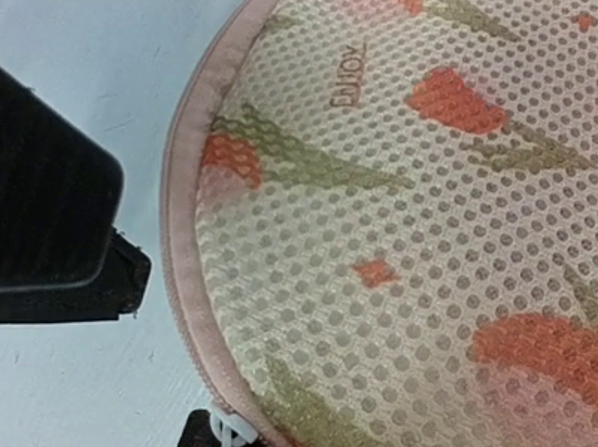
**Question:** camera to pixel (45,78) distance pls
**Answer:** It's 22.9 centimetres away.

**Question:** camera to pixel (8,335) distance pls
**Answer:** It's 21.7 centimetres away.

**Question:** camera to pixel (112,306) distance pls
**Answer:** It's 12.2 centimetres away.

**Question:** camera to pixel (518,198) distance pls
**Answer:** It's 8.1 centimetres away.

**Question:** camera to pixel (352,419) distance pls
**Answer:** It's 7.2 centimetres away.

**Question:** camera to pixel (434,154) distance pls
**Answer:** It's 8.9 centimetres away.

